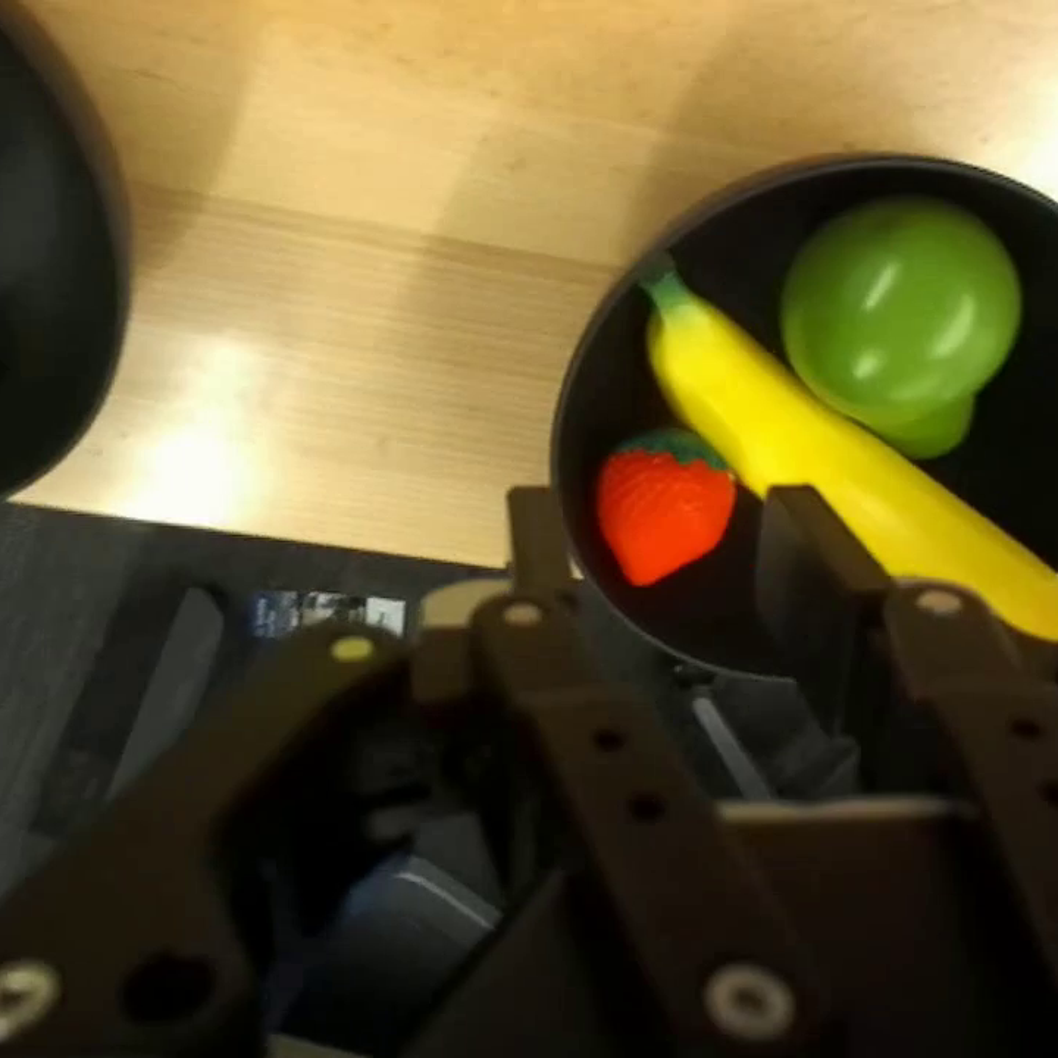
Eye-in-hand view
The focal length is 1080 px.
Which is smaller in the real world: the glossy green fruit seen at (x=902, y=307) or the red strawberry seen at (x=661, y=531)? red strawberry
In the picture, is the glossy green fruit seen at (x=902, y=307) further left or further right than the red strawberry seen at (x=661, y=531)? right
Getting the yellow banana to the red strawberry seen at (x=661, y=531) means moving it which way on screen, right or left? left
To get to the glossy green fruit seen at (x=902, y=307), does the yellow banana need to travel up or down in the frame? up
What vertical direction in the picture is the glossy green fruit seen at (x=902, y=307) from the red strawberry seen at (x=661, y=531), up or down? up
